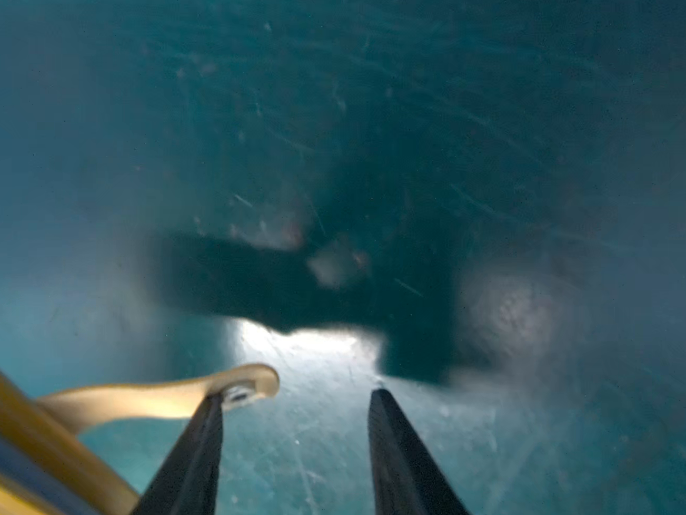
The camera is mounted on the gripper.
Input: Depth to the point at <459, 361>, please. Measure in cm.
Output: Approximately 11.2cm
Input: Estimate how far from the lens the point at <331, 478> is. Measure in cm.
Output: Approximately 13.6cm
Input: I'm trying to figure out if the point at <647, 207> or the point at <494, 449> is closer to the camera. Which?
Output: The point at <647, 207>
Input: The point at <56, 87> is how far from the camera (cm)?
Output: Approximately 9.8cm
Input: Give the depth of the point at <343, 23> relative to the camera. Measure in cm.
Output: Approximately 8.3cm
Input: Report the depth value at the point at <527, 364>. Measure in cm.
Output: Approximately 10.9cm
